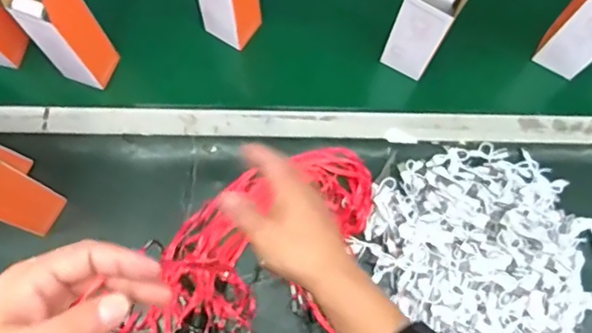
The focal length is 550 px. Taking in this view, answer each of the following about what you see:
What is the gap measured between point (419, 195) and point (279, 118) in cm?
22.3

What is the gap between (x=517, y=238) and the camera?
2.294 ft

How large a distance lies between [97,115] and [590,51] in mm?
678

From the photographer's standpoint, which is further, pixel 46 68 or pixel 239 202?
pixel 46 68

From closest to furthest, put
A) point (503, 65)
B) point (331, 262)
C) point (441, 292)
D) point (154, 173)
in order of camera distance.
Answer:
point (331, 262)
point (441, 292)
point (154, 173)
point (503, 65)

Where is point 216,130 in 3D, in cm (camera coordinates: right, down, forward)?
(-11.2, -5.0, 78.0)

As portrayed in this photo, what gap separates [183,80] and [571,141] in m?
0.56

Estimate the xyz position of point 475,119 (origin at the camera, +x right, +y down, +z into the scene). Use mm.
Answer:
(260, -68, 802)

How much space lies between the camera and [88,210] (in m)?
0.76

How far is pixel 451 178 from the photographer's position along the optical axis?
0.75 metres

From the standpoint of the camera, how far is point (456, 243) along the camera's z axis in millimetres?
700

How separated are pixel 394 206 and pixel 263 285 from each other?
0.20 meters

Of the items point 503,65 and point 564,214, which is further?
point 503,65

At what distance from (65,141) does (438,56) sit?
0.63 meters

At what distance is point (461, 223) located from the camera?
704 millimetres

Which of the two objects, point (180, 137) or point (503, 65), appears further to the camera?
point (503, 65)

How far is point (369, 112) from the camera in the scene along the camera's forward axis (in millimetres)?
789

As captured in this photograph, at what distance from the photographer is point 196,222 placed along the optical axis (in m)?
0.74

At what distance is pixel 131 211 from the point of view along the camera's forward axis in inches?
29.91

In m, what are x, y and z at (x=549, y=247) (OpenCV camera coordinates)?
(0.325, 0.104, 0.703)

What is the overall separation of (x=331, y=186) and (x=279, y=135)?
4.05 inches

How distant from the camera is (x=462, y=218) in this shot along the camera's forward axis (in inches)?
27.76

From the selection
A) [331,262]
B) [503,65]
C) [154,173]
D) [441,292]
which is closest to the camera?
[331,262]
